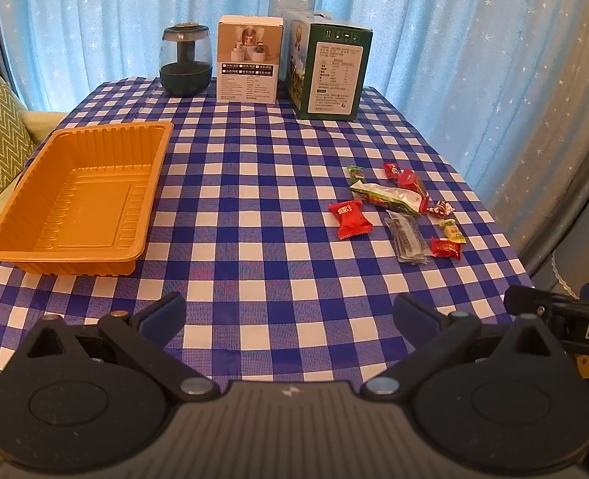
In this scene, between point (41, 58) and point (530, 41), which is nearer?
point (530, 41)

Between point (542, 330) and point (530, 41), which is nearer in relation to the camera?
point (542, 330)

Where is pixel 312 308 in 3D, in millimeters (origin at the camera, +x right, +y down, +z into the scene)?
(19, 73, 331)

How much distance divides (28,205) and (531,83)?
52.36 inches

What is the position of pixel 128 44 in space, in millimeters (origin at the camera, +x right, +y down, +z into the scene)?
(-569, -655, 822)

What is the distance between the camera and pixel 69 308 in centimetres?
27.8

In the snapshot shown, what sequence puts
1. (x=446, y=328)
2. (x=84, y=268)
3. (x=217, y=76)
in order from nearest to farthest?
(x=446, y=328), (x=84, y=268), (x=217, y=76)

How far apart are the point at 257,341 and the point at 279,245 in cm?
13.0

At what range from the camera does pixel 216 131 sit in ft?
1.784

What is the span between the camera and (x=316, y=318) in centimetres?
32.3

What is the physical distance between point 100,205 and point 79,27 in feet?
3.024

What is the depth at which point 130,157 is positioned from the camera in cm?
44.4

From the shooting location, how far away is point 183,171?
46.2 centimetres

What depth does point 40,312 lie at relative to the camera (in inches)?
10.39

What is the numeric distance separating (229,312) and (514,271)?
40.5cm

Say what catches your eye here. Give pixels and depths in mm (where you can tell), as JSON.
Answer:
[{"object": "dark jar", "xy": [186, 62], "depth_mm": 616}, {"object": "orange tray", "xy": [1, 242]}]

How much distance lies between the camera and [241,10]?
2.525ft

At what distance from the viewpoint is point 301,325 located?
315mm
